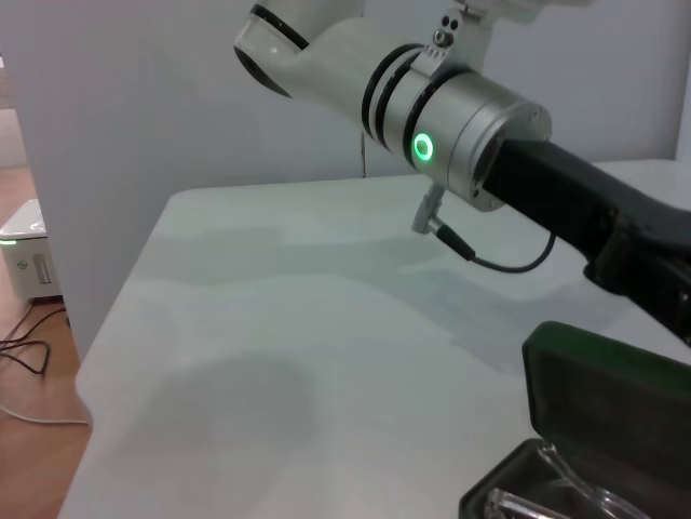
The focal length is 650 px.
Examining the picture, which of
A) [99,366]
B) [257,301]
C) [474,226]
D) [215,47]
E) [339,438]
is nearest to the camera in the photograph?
[339,438]

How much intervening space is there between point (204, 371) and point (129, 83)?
1.448 ft

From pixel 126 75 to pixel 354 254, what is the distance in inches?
13.90

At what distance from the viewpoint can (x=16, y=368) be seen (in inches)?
70.44

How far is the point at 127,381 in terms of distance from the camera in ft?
1.30

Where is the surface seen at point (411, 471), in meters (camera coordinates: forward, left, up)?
(0.325, -0.029, -0.103)

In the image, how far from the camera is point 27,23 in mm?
694

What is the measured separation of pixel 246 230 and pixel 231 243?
0.03 m

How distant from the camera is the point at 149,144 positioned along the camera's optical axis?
75.7cm

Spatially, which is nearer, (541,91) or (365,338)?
(365,338)

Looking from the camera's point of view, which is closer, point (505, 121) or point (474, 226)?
point (505, 121)

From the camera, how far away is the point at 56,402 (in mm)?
1646

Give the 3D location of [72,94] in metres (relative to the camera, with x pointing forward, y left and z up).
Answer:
(0.728, 0.309, 0.186)

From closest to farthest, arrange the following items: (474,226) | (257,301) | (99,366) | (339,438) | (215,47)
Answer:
(339,438)
(99,366)
(257,301)
(474,226)
(215,47)

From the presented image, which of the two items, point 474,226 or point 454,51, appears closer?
point 454,51

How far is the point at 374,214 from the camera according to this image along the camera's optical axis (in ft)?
2.15

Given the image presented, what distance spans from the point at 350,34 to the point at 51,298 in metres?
2.02

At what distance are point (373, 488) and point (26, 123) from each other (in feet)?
2.07

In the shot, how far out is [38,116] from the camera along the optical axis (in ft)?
2.42

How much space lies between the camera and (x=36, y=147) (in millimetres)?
754

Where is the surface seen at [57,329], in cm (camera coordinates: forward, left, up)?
(197.3, 88.2, -19.9)

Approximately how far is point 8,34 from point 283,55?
44.9 centimetres

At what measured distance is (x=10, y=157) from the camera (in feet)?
11.48
